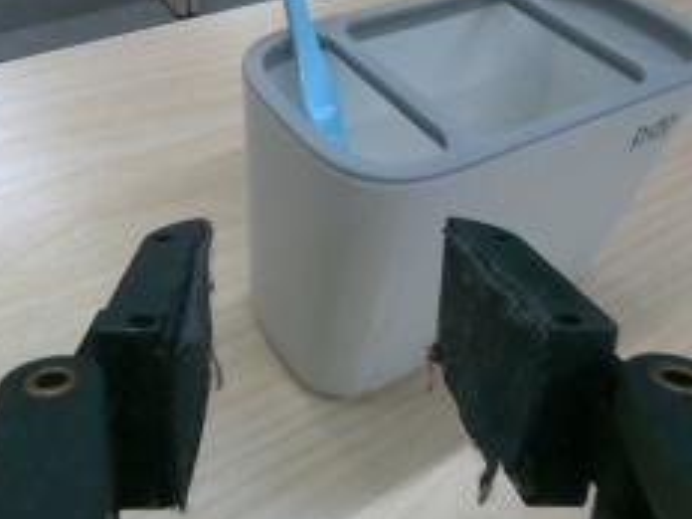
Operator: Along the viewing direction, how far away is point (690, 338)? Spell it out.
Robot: eleven inches
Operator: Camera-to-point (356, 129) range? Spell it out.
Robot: eight inches
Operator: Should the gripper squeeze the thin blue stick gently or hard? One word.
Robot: Gently
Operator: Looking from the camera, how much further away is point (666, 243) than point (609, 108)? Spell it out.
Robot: five inches
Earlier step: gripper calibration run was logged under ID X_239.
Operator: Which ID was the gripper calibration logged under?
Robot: ID X_239
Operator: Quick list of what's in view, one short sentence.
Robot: A white and grey compartment holder, a blue stick-like handle, a light wood-grain tabletop and two dark gripper jaws.
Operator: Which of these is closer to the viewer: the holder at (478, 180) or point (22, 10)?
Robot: the holder at (478, 180)
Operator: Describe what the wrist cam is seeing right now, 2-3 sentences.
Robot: The open gripper jaws, dark and worn with frayed padding, are in the foreground. Between and behind them a white container with a grey divided rim stands on a light wood-grain surface. A blue handle sticks up out of one of its compartments.
